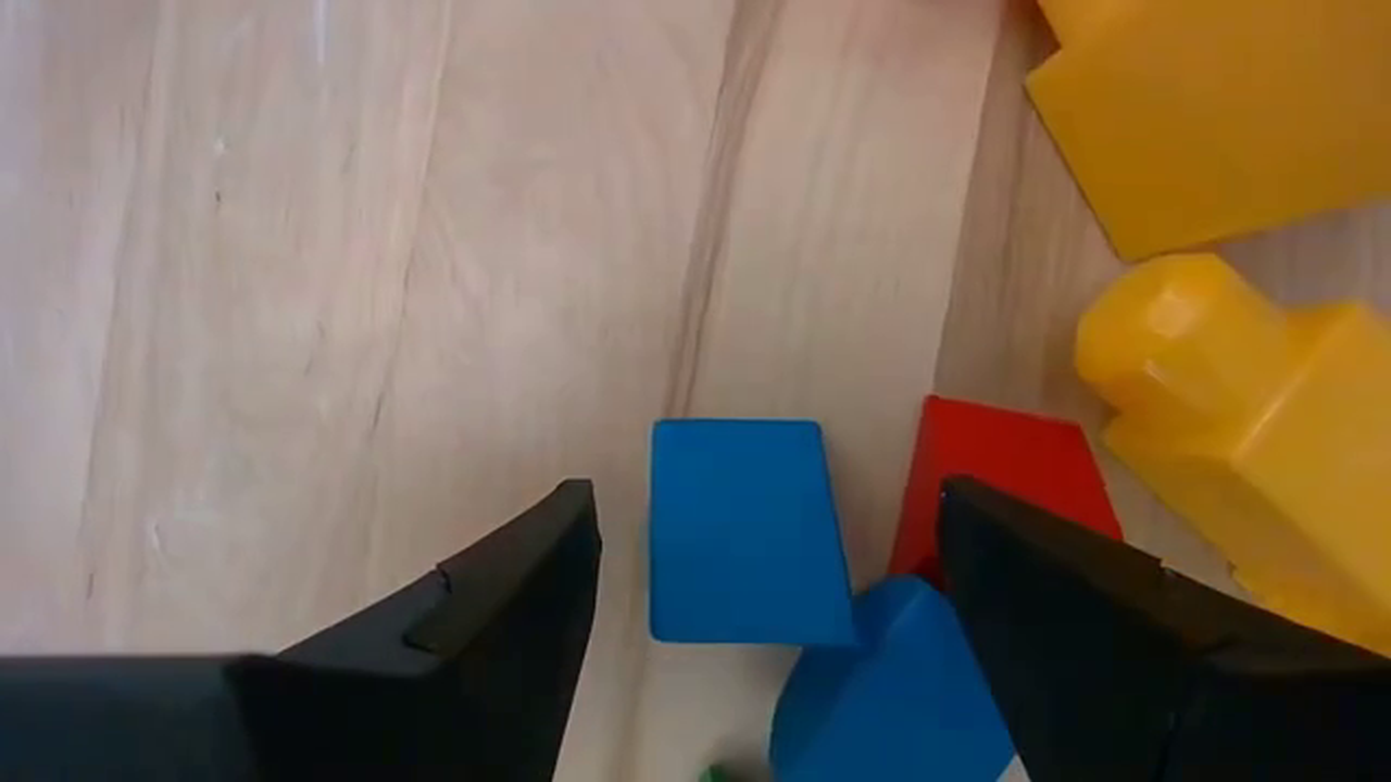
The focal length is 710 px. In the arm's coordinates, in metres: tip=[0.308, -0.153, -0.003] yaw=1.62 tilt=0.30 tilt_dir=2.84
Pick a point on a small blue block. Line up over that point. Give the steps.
Small blue block: at (740, 528)
Spot straight below the gripper: (766, 520)
Offset right in the image ≈ -0.006 m
Offset up in the image ≈ 0.002 m
Image right, in the arm's axes = (cos(yaw), sin(yaw)) = (cos(1.62), sin(1.62)) = (-0.049, 0.999)
Image up, in the arm's axes = (-sin(yaw), cos(yaw)) = (-0.999, -0.049)
Move = offset right × image right + offset up × image up = -0.006 × (-0.049, 0.999) + 0.002 × (-0.999, -0.049) = (-0.002, -0.006) m
New position = tip + move = (0.308, -0.153) + (-0.002, -0.006) = (0.306, -0.159) m
Length of the move = √((-0.002)² + (-0.006)²) = 0.006 m
Already lined up (within 0.02 m)? 0.006 < 0.02, so yes
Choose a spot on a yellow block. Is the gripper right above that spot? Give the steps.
Yellow block: at (1218, 98)
Spot straight below the gripper: (766, 520)
Offset right in the image ≈ 0.061 m
Offset up in the image ≈ 0.061 m
Image right, in the arm's axes = (cos(yaw), sin(yaw)) = (cos(1.62), sin(1.62)) = (-0.049, 0.999)
Image up, in the arm's axes = (-sin(yaw), cos(yaw)) = (-0.999, -0.049)
Move = offset right × image right + offset up × image up = 0.061 × (-0.049, 0.999) + 0.061 × (-0.999, -0.049) = (-0.064, 0.058) m
New position = tip + move = (0.308, -0.153) + (-0.064, 0.058) = (0.244, -0.095) m
Length of the move = √((-0.064)² + 0.058²) = 0.086 m
Lined up (within 0.02 m)? 0.086 ≥ 0.02, so no
